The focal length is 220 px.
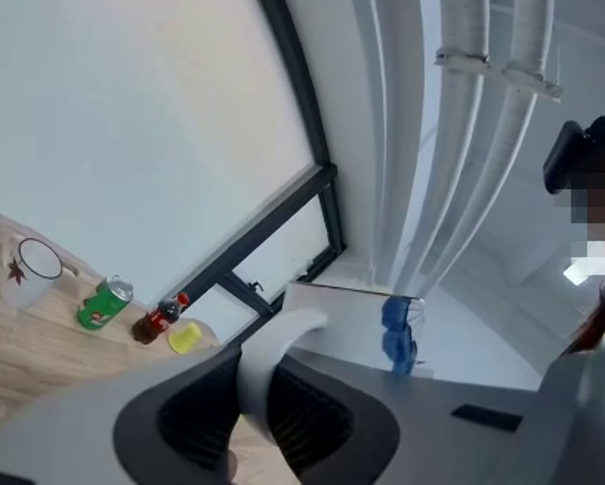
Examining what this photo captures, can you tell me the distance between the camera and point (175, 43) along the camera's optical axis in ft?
1.531

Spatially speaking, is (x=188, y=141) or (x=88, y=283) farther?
(x=188, y=141)

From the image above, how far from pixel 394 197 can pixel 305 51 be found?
91.1 centimetres

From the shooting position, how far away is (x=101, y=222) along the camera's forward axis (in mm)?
589

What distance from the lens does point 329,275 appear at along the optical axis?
71.80 inches

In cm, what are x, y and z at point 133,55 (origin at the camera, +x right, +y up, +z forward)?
(-45.0, 55.3, 40.5)

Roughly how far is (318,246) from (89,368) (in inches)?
60.86

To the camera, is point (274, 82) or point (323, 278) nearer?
point (274, 82)

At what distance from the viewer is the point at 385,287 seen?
212.9 cm

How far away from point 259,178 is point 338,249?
3.303 ft

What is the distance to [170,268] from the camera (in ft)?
3.050

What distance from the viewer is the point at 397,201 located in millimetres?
1331

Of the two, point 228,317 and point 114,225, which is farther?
point 228,317

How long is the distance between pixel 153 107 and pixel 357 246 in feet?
5.029

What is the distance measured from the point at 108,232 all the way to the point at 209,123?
0.563m

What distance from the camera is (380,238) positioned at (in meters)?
1.610

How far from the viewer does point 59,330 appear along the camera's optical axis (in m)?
0.217

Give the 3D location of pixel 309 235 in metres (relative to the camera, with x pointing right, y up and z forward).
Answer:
(0.051, 0.044, 1.524)

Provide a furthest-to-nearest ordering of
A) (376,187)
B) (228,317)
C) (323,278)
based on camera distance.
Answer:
1. (323,278)
2. (228,317)
3. (376,187)

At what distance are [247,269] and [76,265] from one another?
0.980m

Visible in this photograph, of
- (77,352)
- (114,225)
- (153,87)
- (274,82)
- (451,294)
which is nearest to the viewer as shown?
(77,352)

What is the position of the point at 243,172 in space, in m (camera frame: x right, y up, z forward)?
(-0.252, 0.312, 0.932)

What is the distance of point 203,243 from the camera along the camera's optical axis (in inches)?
38.99
